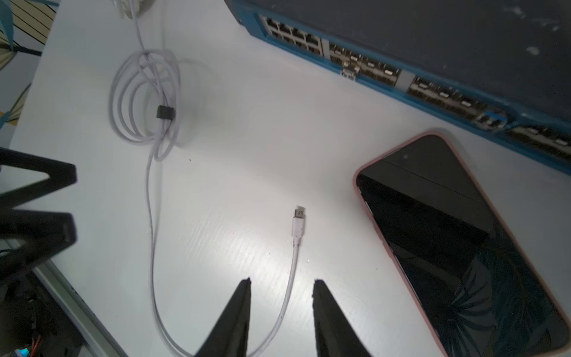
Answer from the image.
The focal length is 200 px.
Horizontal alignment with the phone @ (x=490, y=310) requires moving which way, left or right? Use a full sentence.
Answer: The phone @ (x=490, y=310) lies to the gripper's right.
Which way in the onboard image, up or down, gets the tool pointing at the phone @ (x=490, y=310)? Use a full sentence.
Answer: To face the phone @ (x=490, y=310) head-on, the arm should shift in its camera frame down.
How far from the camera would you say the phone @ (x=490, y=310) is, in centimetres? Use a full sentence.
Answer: The phone @ (x=490, y=310) lies at roughly 13.6 centimeters from the camera.
